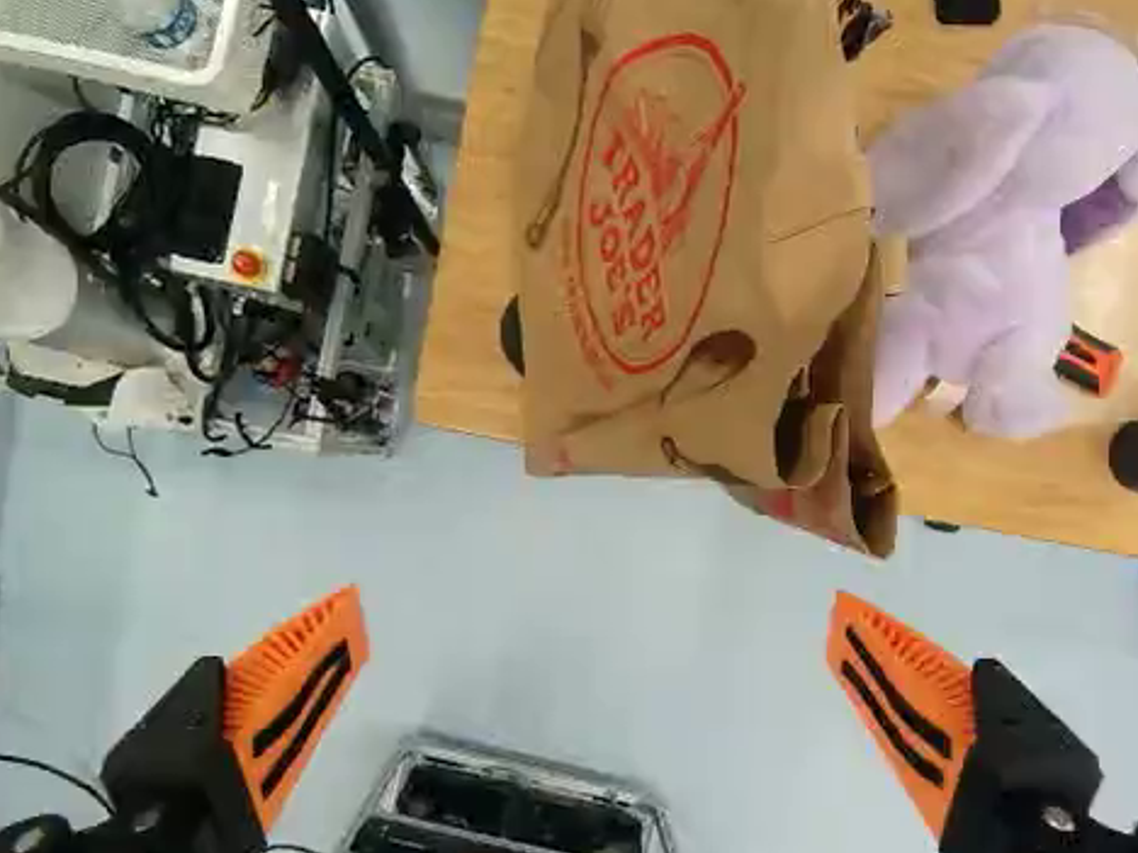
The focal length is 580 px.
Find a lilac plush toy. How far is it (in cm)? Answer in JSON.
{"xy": [973, 314], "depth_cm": 42.7}
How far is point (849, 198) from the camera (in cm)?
22.2
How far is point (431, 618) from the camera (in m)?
1.236
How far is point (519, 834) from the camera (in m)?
1.071
